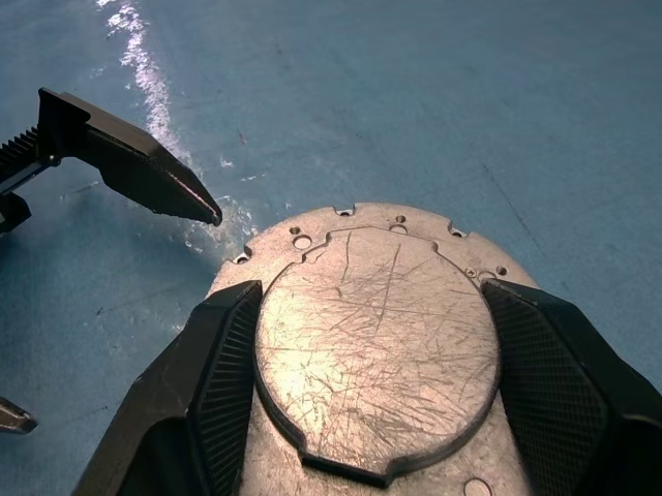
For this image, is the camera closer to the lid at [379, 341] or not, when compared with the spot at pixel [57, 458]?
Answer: yes
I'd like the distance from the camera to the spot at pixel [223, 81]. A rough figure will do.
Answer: 25 centimetres
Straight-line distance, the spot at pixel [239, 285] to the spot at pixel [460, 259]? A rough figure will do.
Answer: 6 centimetres
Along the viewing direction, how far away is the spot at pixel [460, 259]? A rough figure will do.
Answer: 11 centimetres
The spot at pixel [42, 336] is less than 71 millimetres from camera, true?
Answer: no
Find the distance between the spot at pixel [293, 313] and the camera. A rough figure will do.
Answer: 10 centimetres
